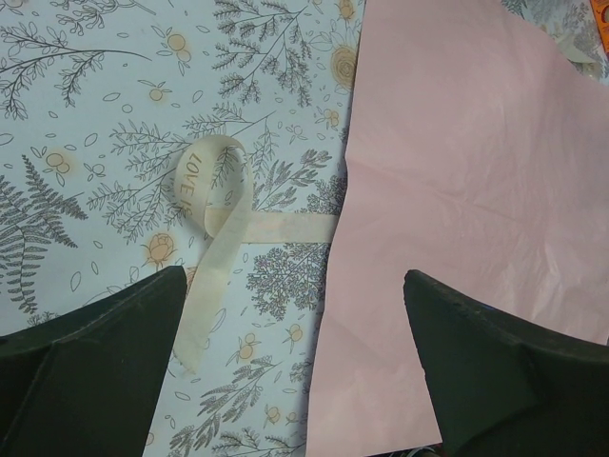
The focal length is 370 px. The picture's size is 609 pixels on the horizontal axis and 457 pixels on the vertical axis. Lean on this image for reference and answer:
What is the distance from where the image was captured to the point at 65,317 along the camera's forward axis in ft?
0.301

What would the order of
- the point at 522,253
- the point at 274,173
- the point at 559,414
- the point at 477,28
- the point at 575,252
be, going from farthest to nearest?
the point at 575,252, the point at 522,253, the point at 477,28, the point at 274,173, the point at 559,414

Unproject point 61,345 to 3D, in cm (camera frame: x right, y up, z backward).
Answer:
(-4.6, -2.2, -7.2)

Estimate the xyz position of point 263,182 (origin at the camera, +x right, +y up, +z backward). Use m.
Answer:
(-0.027, 0.040, -0.302)

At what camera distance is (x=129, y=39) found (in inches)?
9.80

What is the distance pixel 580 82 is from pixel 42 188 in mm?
735

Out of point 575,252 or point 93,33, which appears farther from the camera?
point 575,252

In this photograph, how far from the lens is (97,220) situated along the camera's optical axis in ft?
0.787

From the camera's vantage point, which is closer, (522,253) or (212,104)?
(212,104)

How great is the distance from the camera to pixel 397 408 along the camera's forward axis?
0.375 m

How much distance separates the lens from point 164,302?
12.6 cm

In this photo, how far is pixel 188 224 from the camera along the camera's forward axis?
271mm

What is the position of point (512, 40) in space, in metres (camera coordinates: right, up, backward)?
(0.285, 0.253, -0.487)

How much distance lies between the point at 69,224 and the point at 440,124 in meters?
0.370

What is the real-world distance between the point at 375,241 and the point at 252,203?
0.437ft

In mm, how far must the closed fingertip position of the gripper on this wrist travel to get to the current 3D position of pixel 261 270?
155

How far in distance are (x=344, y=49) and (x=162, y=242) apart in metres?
0.240

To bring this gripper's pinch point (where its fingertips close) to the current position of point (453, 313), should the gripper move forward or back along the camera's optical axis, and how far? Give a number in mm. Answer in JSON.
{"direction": "back", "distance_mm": 46}

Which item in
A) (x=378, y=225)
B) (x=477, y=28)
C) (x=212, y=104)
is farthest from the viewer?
(x=477, y=28)

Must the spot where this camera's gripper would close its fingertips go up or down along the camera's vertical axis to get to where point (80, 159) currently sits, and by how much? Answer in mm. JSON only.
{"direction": "up", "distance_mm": 64}

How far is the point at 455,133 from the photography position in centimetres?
42.8

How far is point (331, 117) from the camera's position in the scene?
0.337m

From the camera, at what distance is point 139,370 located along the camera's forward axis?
0.108 meters

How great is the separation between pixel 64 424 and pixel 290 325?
0.250 m

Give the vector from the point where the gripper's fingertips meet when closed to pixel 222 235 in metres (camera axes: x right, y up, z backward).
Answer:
(-0.053, 0.015, -0.122)

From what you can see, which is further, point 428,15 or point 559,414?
point 428,15

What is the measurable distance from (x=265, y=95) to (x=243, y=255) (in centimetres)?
13.0
